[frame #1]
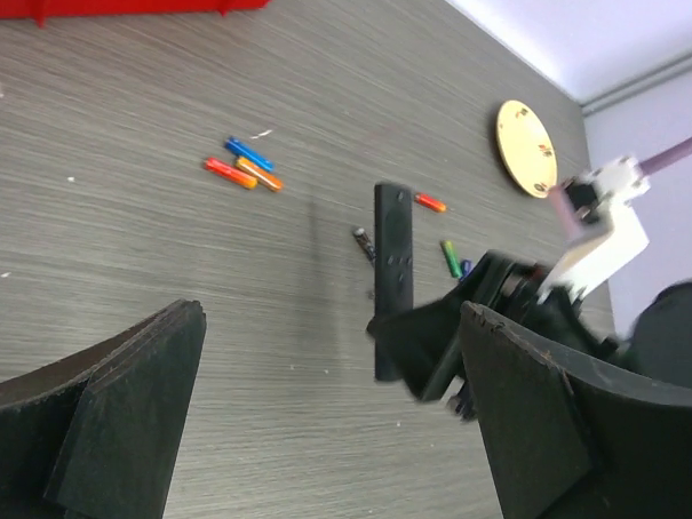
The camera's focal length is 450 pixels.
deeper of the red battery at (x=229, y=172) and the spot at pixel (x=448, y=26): The spot at pixel (x=448, y=26).
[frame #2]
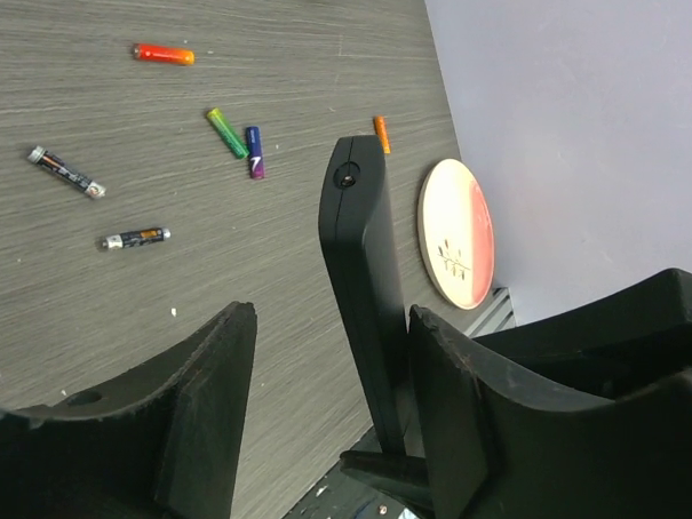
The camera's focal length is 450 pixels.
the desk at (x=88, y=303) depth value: 266mm.
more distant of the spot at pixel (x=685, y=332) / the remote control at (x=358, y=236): The spot at pixel (x=685, y=332).
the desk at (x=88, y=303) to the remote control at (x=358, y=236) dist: 235mm.
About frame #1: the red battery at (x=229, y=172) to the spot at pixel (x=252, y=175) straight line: 22mm.
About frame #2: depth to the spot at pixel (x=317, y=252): 422mm.
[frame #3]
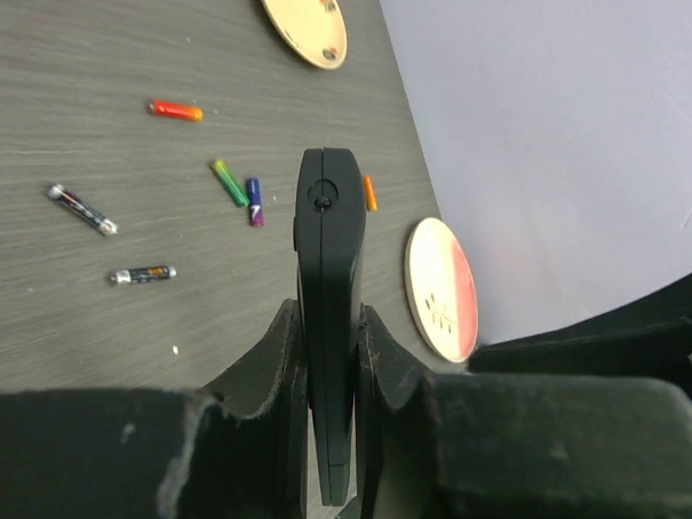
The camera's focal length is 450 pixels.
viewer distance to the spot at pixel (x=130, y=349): 282mm.
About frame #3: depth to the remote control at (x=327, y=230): 85mm.
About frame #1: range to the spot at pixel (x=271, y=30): 428mm.
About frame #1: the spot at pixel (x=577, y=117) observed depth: 857mm.
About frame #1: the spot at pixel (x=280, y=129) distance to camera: 408mm.
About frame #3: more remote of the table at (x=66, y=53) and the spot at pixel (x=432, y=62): The spot at pixel (x=432, y=62).
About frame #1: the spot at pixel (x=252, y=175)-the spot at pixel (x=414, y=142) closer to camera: The spot at pixel (x=252, y=175).
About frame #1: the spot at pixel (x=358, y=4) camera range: 519mm.
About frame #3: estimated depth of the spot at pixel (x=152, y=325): 298mm.
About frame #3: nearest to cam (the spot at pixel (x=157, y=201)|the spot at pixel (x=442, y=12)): The spot at pixel (x=157, y=201).
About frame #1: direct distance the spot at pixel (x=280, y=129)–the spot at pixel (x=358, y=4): 223mm.
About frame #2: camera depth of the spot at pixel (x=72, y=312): 258mm.
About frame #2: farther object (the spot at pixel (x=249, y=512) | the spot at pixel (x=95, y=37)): The spot at pixel (x=249, y=512).
